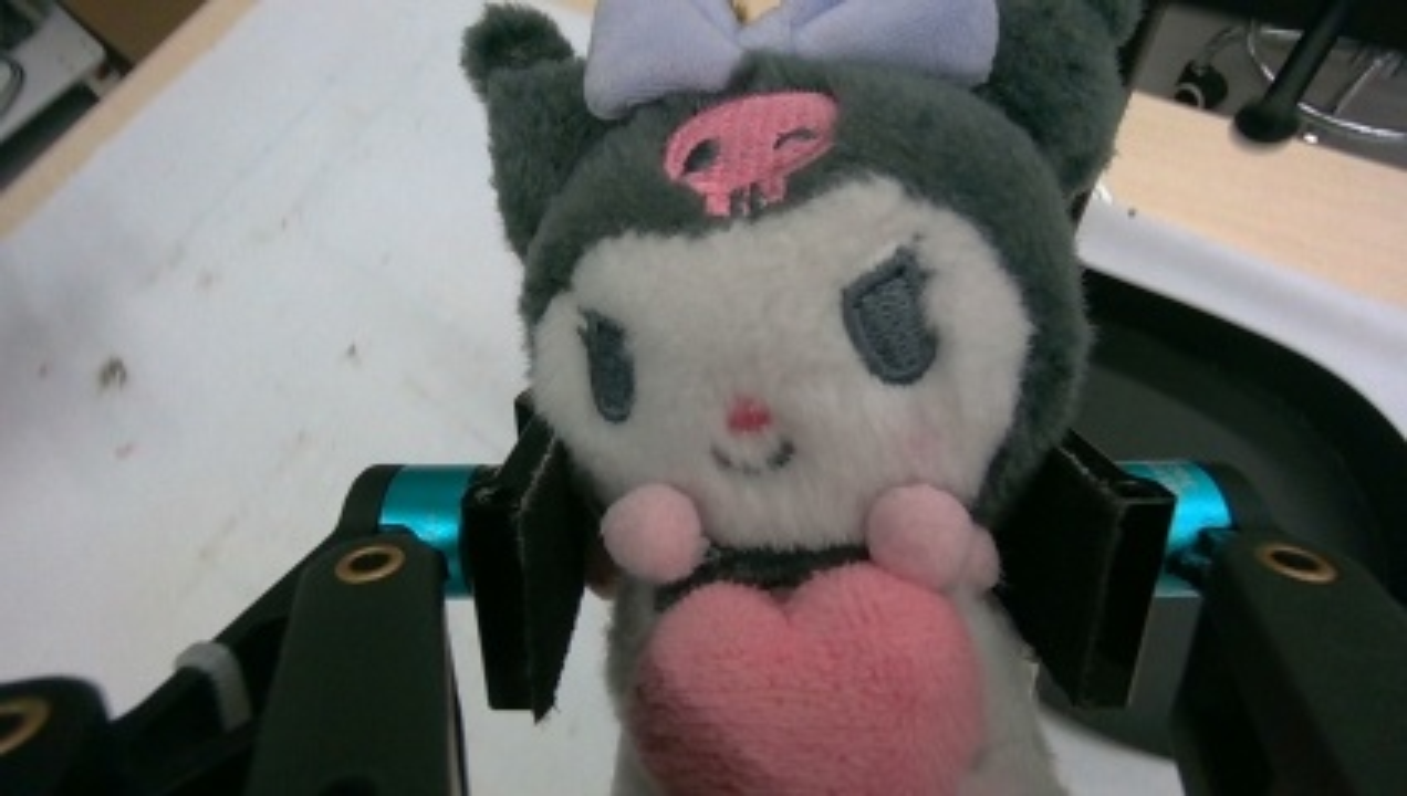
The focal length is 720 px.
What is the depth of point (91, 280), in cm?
44.6
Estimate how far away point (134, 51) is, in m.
1.519
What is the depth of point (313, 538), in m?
0.336
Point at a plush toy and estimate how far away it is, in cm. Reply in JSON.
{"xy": [788, 180], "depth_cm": 7.2}
